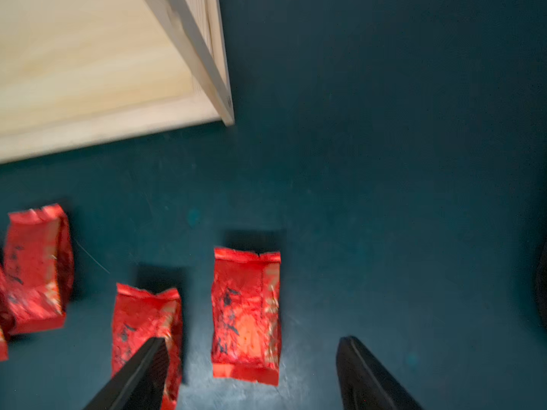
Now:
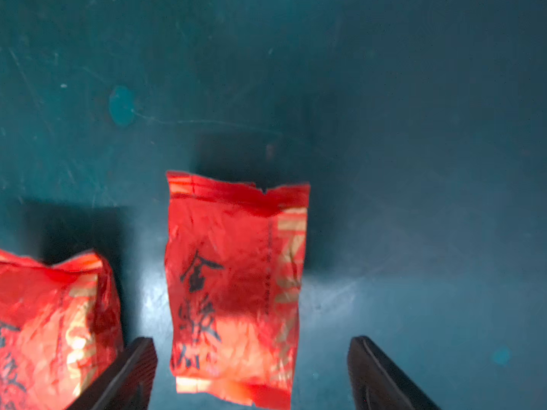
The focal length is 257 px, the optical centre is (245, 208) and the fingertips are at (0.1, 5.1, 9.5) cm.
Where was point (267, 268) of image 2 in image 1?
[261, 294]
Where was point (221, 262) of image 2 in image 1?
[239, 292]
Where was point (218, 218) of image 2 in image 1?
[237, 269]
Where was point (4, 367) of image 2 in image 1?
[123, 352]
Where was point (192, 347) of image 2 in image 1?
[223, 339]
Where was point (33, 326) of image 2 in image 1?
[143, 328]
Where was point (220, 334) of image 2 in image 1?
[238, 330]
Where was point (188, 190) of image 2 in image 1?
[223, 256]
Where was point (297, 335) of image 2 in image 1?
[280, 335]
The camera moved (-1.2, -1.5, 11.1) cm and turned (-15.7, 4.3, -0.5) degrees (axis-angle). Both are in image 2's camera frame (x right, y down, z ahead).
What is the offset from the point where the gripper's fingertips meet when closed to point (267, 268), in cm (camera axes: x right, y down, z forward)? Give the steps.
Match in image 1: (261, 294)
Lens distortion: small, but non-square pixels can throw off triangulation
Estimated depth ~ 9.1 cm
Right of the camera = (x - centre x) * depth / focal length = (267 - 245) * 9.1 / 257 = 0.8 cm
Down from the camera = (y - centre y) * depth / focal length = (268 - 208) * 9.1 / 257 = 2.1 cm
Offset = (right, down, depth) - fingertips = (0.8, 2.1, 9.1) - (0.1, 5.1, 9.5) = (0.7, -3.0, -0.4) cm
Between the fingers? no
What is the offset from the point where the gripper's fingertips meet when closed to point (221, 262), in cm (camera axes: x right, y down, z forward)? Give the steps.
Match in image 1: (239, 292)
Lens distortion: small, but non-square pixels can throw off triangulation
Estimated depth ~ 9.2 cm
Right of the camera = (x - centre x) * depth / focal length = (221 - 245) * 9.2 / 257 = -0.9 cm
Down from the camera = (y - centre y) * depth / focal length = (262 - 208) * 9.2 / 257 = 1.9 cm
Offset = (right, down, depth) - fingertips = (-0.9, 1.9, 9.2) - (0.1, 5.1, 9.5) = (-1.0, -3.2, -0.3) cm
Between the fingers? no
